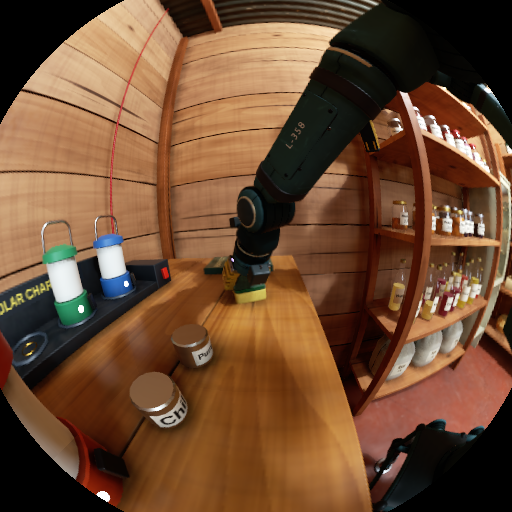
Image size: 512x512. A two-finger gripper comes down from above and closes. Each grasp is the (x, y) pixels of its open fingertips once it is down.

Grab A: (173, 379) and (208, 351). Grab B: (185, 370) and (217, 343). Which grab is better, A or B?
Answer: B

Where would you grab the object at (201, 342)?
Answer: [[170, 357], [219, 345]]

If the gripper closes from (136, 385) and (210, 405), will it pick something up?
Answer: Yes

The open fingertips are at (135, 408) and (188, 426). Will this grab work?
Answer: Yes

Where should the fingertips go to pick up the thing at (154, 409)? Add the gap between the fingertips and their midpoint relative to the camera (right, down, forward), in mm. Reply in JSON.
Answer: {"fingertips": [[137, 422], [190, 390]], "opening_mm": 70, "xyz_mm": [-87, 144, 104]}

